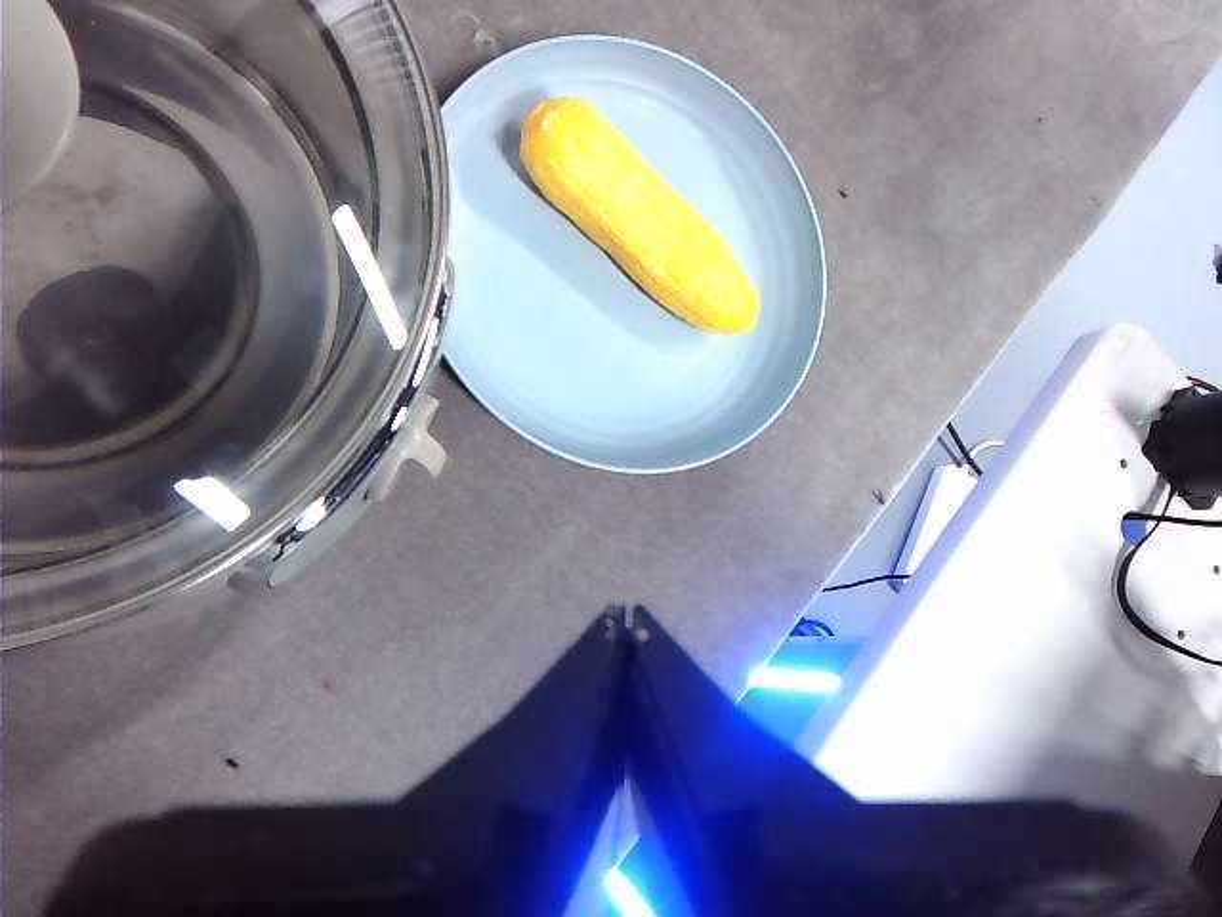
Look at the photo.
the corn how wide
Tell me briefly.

To fit around the corn, the fingers should spread 43 millimeters.

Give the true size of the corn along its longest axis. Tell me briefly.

The object referred to as the corn is roughly 136 millimeters long.

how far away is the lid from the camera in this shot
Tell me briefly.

The distance between the lens and the lid is 324 millimeters.

